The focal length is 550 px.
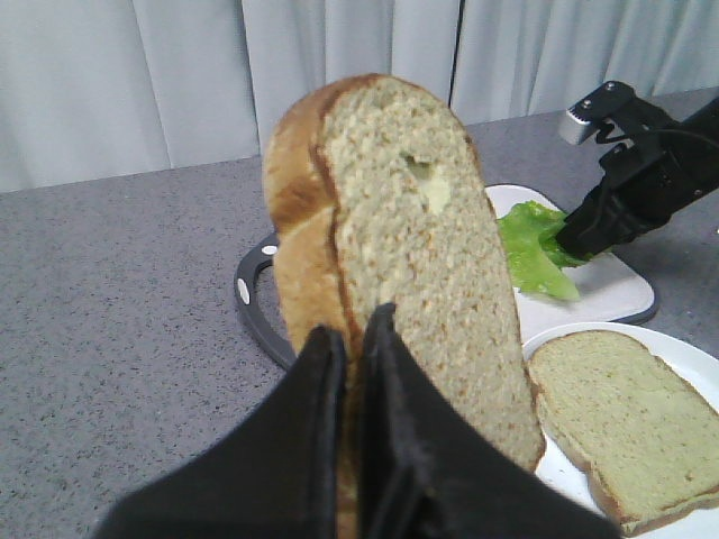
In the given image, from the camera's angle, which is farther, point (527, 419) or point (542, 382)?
point (542, 382)

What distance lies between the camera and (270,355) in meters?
0.436

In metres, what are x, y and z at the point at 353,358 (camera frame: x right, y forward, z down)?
(-0.001, 0.111, 0.023)

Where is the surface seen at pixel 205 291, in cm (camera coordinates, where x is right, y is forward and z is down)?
(-14.3, 50.9, 4.3)

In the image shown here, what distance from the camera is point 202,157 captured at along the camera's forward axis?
71.8cm

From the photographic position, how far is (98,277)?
52.7cm

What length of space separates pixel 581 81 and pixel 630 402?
2.060 ft

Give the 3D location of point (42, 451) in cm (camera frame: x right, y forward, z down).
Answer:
(-21.4, 37.3, 13.9)

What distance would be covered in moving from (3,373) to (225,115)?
0.388 meters

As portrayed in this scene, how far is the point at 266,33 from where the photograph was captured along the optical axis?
650mm

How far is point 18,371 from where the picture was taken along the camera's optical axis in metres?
0.431

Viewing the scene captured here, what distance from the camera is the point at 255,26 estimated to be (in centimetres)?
64.1

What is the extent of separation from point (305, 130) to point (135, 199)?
59.0cm

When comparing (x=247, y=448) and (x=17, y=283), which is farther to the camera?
(x=17, y=283)

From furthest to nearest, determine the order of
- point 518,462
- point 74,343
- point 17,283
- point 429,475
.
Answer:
point 17,283
point 74,343
point 518,462
point 429,475

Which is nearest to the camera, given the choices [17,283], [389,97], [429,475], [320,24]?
[429,475]

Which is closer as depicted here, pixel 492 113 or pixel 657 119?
pixel 657 119

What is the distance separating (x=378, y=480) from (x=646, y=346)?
406 mm

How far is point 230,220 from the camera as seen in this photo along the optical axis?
609 millimetres

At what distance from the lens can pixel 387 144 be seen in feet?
0.436

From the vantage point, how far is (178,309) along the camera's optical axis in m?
0.489

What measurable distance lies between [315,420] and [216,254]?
0.502m

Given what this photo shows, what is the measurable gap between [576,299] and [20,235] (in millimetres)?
561
